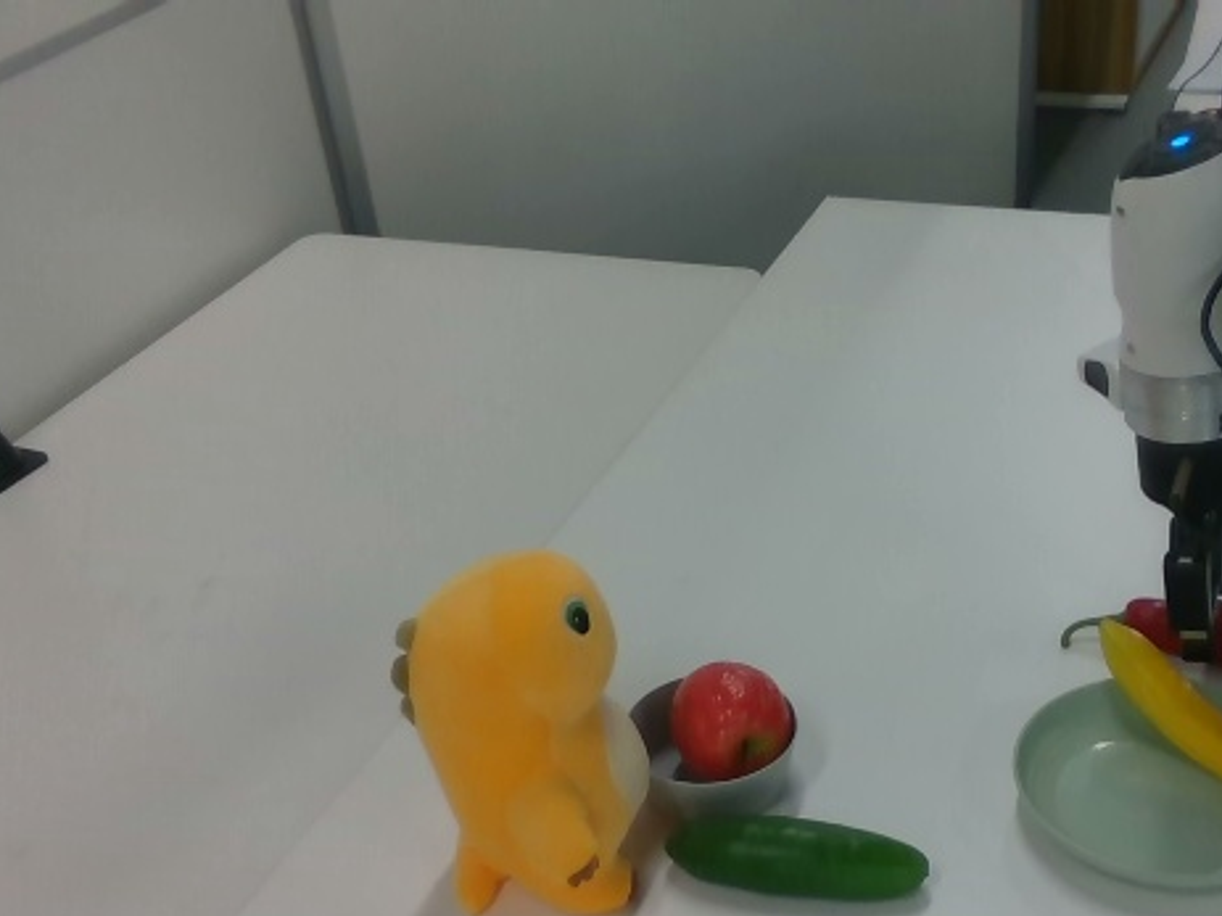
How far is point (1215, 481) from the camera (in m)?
1.022
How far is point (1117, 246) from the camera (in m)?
0.957
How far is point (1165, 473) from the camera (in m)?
1.031
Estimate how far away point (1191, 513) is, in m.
1.038
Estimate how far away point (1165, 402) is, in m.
0.990
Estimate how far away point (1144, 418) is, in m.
1.010
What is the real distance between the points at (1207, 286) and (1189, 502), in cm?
15.4
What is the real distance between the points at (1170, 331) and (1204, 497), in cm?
12.2
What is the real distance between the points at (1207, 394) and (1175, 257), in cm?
9.3
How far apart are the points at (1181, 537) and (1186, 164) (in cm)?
24.8
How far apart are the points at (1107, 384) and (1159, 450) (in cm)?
6.1
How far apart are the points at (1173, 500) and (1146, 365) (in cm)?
10.0
